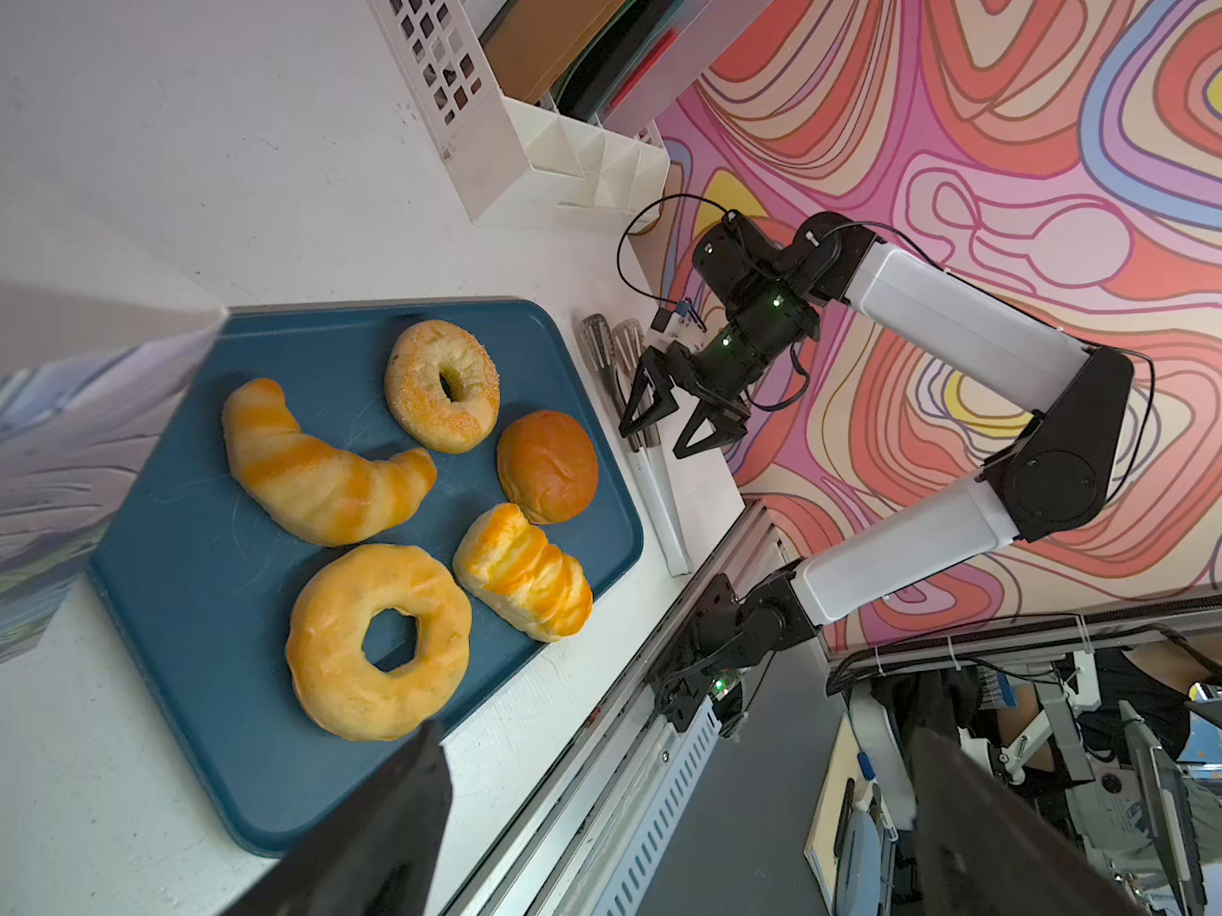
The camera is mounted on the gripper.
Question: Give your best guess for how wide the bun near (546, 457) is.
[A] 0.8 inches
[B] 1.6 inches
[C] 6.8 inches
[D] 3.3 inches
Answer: D

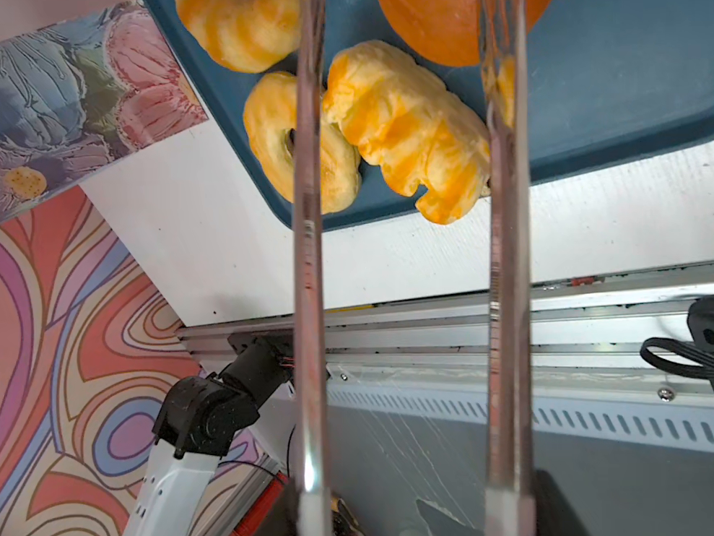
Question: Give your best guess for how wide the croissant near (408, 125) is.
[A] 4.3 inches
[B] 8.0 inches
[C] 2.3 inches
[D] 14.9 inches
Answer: C

